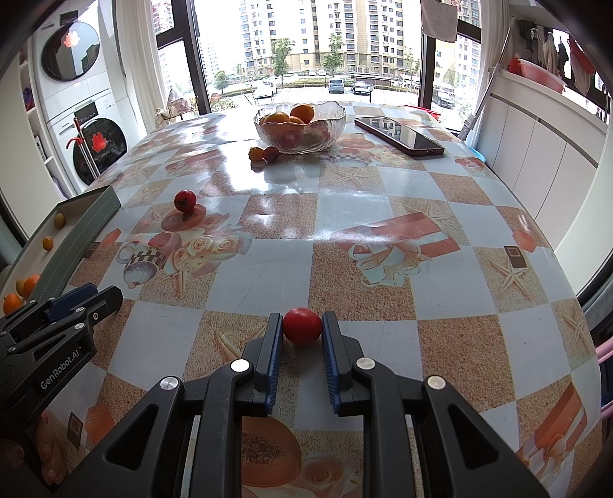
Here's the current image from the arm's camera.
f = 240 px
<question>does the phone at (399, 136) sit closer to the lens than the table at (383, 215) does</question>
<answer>no</answer>
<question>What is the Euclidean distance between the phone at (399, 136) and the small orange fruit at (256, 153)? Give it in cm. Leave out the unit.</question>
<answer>21.3</answer>
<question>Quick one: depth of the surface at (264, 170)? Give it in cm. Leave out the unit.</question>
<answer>25.6</answer>
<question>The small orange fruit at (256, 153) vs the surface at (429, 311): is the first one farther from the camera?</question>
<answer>yes</answer>
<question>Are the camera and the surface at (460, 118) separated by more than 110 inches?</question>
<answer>no</answer>
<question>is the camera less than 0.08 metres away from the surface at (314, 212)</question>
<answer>no</answer>
